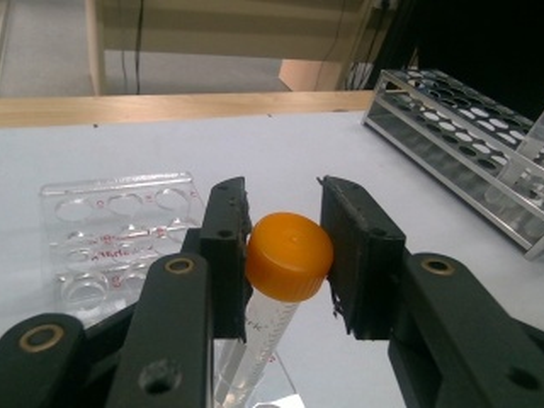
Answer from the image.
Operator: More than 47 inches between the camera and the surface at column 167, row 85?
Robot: Yes
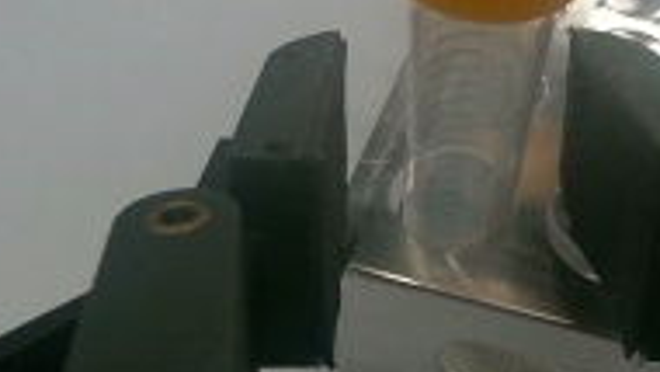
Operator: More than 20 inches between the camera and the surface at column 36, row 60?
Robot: No
